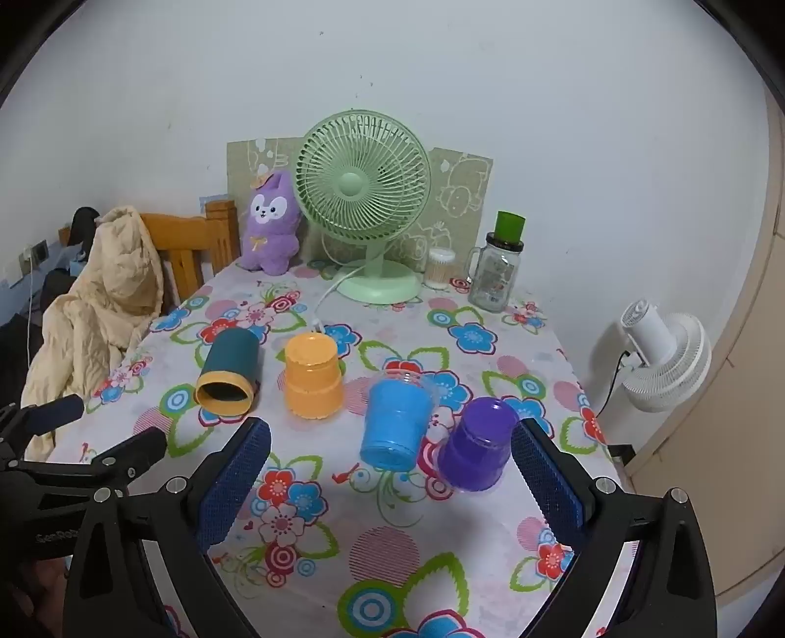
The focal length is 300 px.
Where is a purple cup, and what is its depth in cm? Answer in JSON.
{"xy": [472, 459], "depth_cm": 23.5}
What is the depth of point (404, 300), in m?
0.551
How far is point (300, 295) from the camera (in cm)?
53.4
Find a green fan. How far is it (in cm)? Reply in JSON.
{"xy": [361, 167], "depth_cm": 37.0}
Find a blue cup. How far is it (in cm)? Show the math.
Location: (402, 399)
Opposite edges: (365, 415), (427, 426)
Span in the image = √((427 − 365)² + (426 − 415)²) = 63 px
Real span ≈ 5.9 cm
Distance = focal length × real span / span in the image = 300 × 5.9 / 63 = 28.1 cm
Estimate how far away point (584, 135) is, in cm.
44.5
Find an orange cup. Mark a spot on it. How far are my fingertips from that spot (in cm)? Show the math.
Where the fingertips would meet: pixel (392, 419), depth ≈ 12.9 cm
Orange cup: pixel (314, 382), depth ≈ 28.3 cm
Ahead = object depth − fingertip depth = 28.3 − 12.9 = 15.4 cm
Right of the fingertips ≈ -7.4 cm
Down from the fingertips ≈ 0.8 cm
Distance = √(ahead² + right² + down²) = √(15.4² + (-7.4)² + 0.8²) = 17.1 cm
